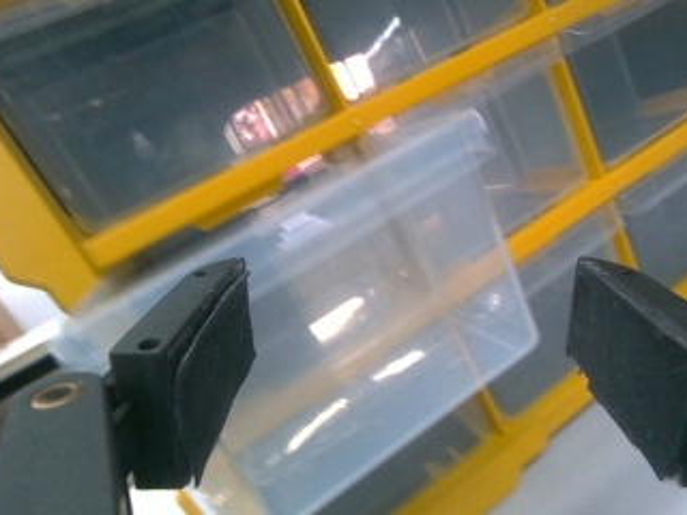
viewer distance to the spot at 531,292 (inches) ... 9.3
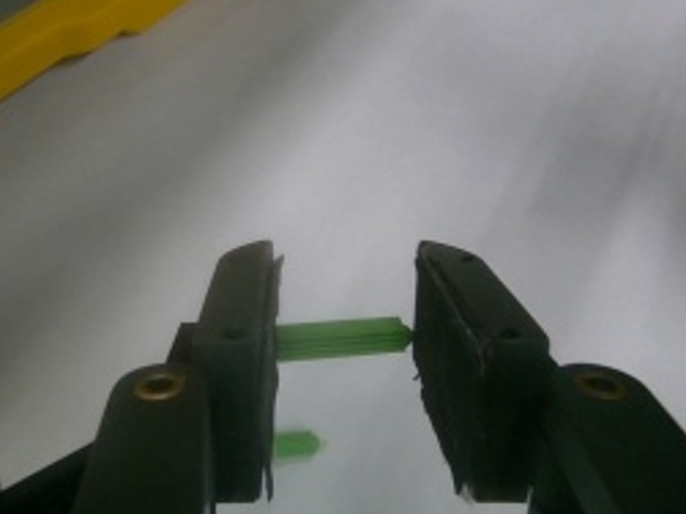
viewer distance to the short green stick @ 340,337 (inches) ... 3.7
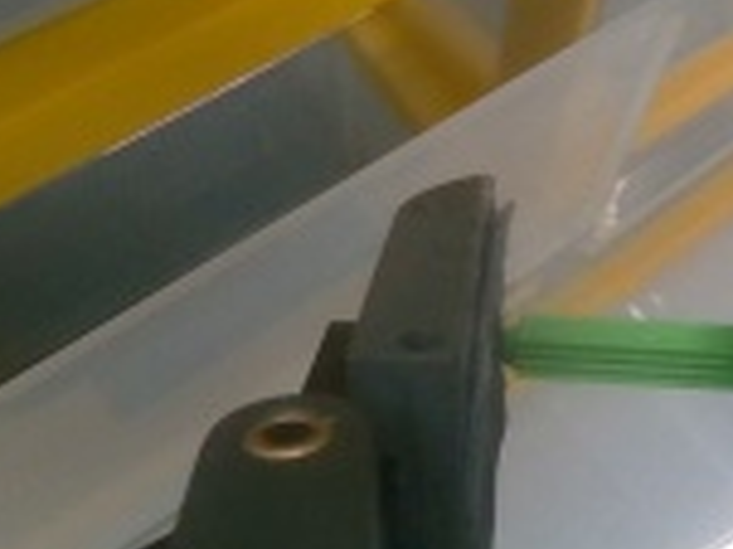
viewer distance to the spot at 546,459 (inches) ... 12.0
